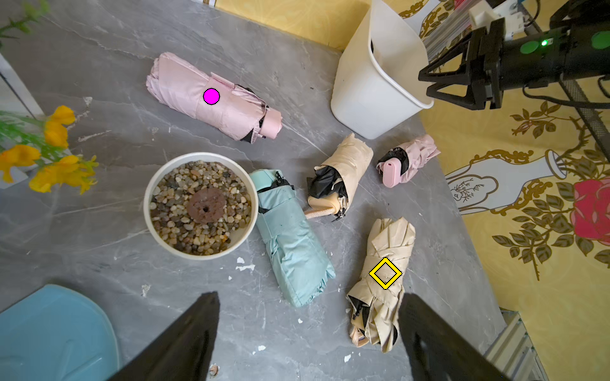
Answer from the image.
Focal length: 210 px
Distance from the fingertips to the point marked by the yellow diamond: 25.4 cm.
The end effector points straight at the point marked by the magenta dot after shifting 12.1 cm to the left and 6.0 cm up.
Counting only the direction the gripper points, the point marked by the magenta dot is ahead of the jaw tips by 22.5 cm.
